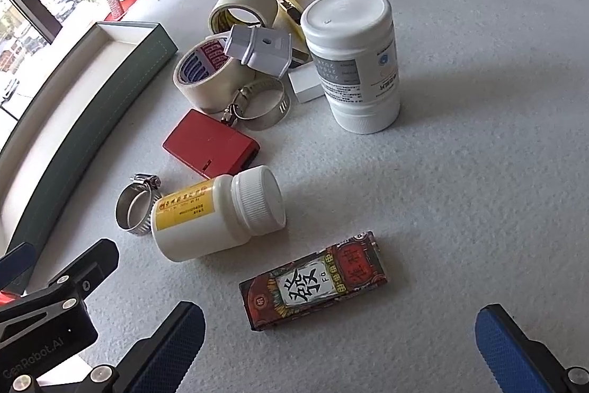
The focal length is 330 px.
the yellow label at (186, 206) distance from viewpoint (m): 0.14
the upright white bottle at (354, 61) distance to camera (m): 0.12
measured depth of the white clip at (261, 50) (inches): 7
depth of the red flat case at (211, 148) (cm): 18
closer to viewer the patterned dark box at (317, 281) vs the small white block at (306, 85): patterned dark box
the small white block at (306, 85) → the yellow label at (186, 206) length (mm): 100
